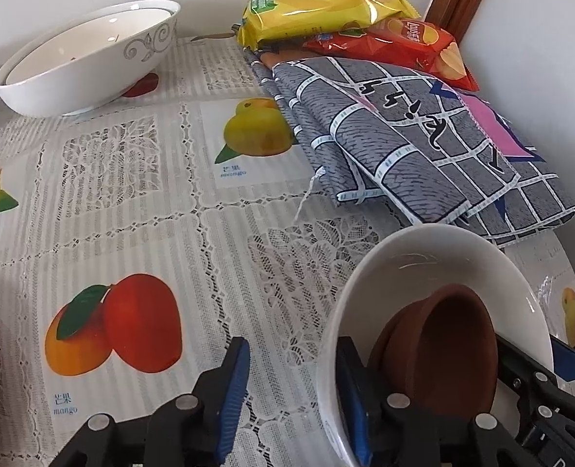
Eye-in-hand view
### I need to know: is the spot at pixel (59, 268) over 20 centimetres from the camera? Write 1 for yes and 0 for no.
0

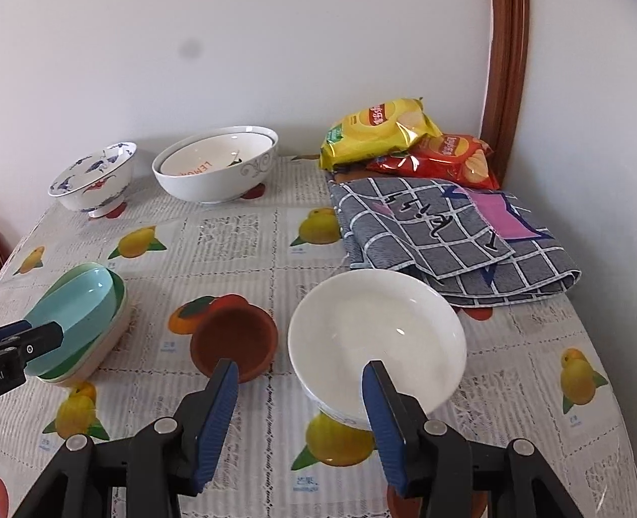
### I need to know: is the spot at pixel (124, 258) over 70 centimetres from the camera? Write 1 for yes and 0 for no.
0

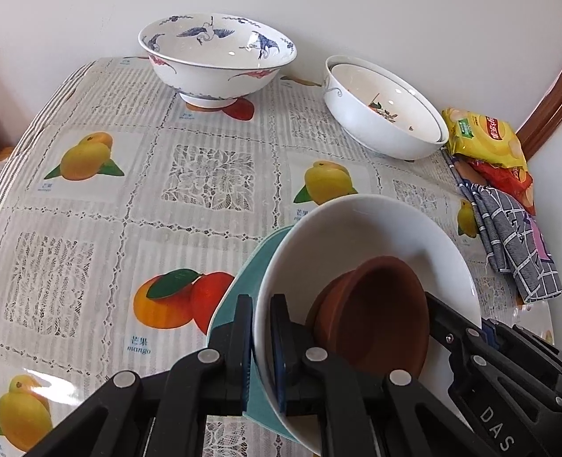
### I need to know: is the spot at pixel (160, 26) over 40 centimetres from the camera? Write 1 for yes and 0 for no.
0

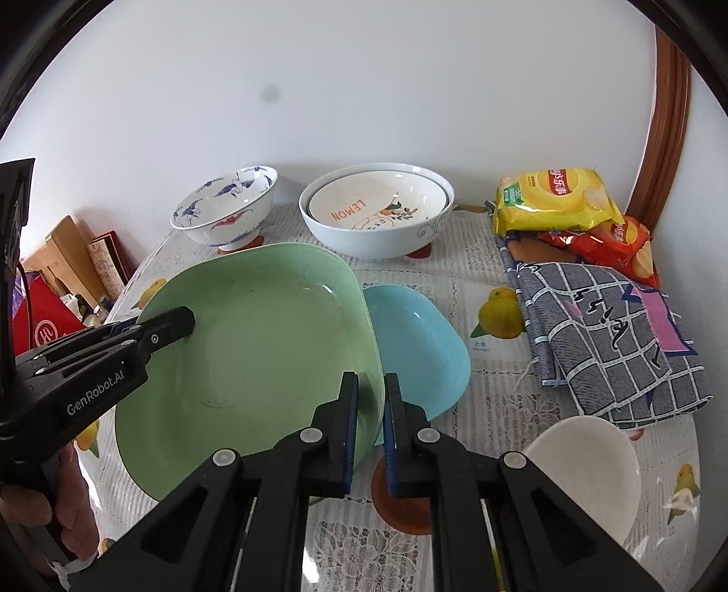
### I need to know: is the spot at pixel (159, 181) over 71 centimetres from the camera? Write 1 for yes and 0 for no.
0

